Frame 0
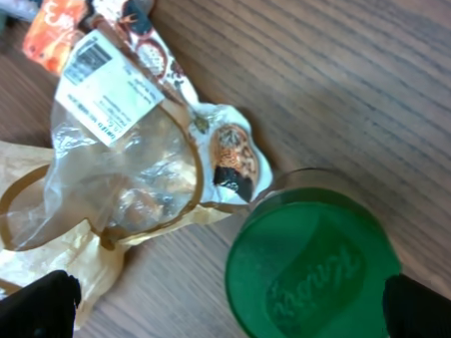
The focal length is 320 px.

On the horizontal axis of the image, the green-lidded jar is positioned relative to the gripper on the right.
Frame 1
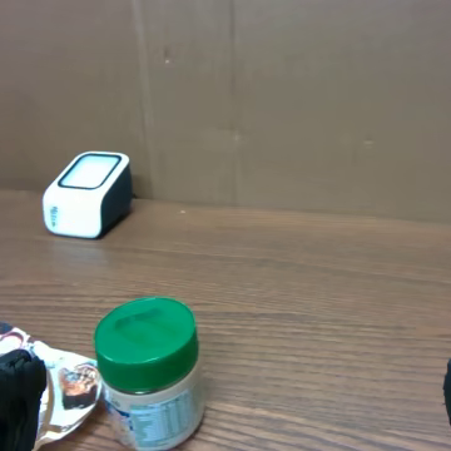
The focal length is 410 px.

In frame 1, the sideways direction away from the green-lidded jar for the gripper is right.
